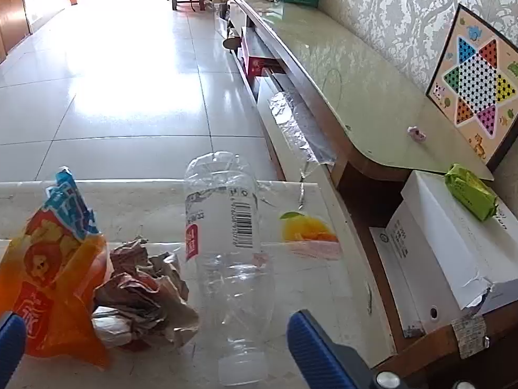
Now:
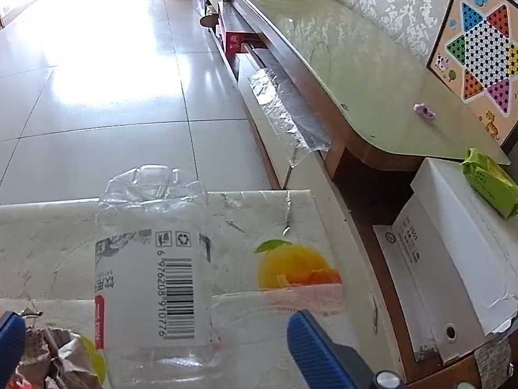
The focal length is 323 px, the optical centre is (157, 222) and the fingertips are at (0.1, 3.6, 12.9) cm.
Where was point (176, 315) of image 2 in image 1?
[242, 234]
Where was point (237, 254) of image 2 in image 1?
[268, 219]
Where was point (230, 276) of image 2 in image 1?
[264, 232]
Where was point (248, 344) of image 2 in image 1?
[279, 274]
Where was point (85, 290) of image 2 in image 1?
[164, 236]
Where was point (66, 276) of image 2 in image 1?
[149, 228]
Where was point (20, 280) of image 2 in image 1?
[112, 230]
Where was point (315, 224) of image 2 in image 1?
[321, 206]
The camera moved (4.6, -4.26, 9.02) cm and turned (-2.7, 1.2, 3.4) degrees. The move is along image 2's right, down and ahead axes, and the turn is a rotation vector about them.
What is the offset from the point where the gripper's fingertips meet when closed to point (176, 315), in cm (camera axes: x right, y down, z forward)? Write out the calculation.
Same point in image 1: (242, 234)
Lens distortion: small
With the camera's turn undone = (242, 234) rotated by (2.7, -1.2, -3.4) degrees = (235, 214)
Shift in y = 214 - 315 = -101 px
Pixels from centre = 214 - 222 = -8 px
Depth = (focal length * move down - pixels from centre * move ahead) / shift = (323 * (-4.26) - (-8) * 9.02) / (-101) = (-1375.98 - (-72.16)) / (-101) = -1303.82 / (-101) = 12.9 cm
Right of the camera: about 0.8 cm
Down from the camera: about 3.9 cm
From the fingertips = (right, down, depth) - fingertips = (0.8, 3.9, 12.9) - (0.1, 3.6, 12.9) = (0.7, 0.3, 0.0) cm
Between the fingers? yes
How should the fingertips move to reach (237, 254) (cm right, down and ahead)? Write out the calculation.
Same point in image 1: (268, 219)
Lens distortion: small
With the camera's turn undone = (268, 219) rotated by (2.7, -1.2, -3.4) degrees = (260, 197)
Shift in y = 197 - 254 = -57 px
Pixels from centre = 197 - 222 = -25 px
Depth = (focal length * move down - pixels from centre * move ahead) / shift = (323 * (-4.26) - (-25) * 9.02) / (-57) = (-1375.98 - (-225.5)) / (-57) = -1150.48 / (-57) = 20.2 cm
Right of the camera = (x - centre x) * depth / focal length = (237 - 157) * 20.2 / 323 = 5.0 cm
Down from the camera = (y - centre y) * depth / focal length = (254 - 222) * 20.2 / 323 = 2.0 cm
From the fingertips = (right, down, depth) - fingertips = (5.0, 2.0, 20.2) - (0.1, 3.6, 12.9) = (4.9, -1.6, 7.3) cm
Between the fingers? no
